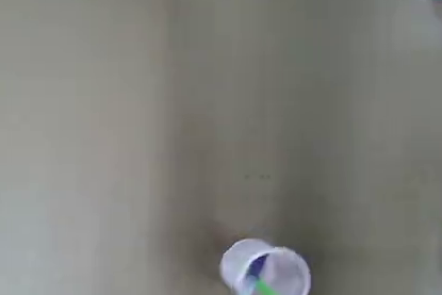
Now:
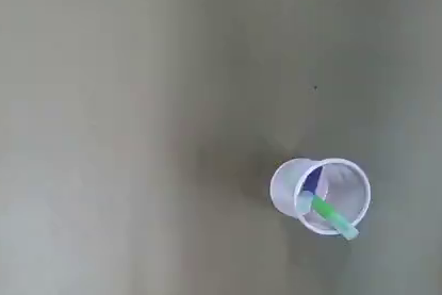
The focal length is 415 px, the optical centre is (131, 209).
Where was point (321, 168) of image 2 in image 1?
[265, 257]
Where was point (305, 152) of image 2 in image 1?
[253, 235]
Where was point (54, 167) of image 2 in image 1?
[18, 239]
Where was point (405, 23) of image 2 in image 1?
[345, 123]
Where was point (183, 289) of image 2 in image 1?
out of view
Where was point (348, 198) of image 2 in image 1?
[290, 284]
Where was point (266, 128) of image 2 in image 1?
[219, 211]
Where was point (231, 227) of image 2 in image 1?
out of view
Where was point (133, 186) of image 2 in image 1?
[92, 260]
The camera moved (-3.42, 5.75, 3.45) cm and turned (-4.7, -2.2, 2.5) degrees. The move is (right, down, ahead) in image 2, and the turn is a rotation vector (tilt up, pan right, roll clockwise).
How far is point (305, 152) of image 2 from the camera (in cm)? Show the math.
Match in image 1: (253, 235)
Lens distortion: small
Without the rotation = (253, 235) rotated by (4.7, 2.2, -2.5) degrees = (271, 195)
Parallax in y = 195 − 152 = 43 px
Pixels from centre = 195 − 209 = -14 px
Depth = (focal length × move down − pixels from centre × move ahead) ÷ parallax = (415 × 5.75 − (-14) × 3.45) ÷ 43 = (2386.25 − (-48.3)) ÷ 43 = 2434.55 ÷ 43 = 56.6 cm
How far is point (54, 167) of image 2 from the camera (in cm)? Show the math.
Match in image 1: (18, 239)
Lens distortion: small
Without the rotation = (18, 239) rotated by (4.7, 2.2, -2.5) degrees = (36, 209)
Parallax in y = 209 − 167 = 42 px
Pixels from centre = 209 − 209 = 0 px
Depth = (focal length × move down − pixels from centre × move ahead) ÷ parallax = (415 × 5.75 − 0 × 3.45) ÷ 42 = (2386.25 − 0) ÷ 42 = 2386.25 ÷ 42 = 56.8 cm
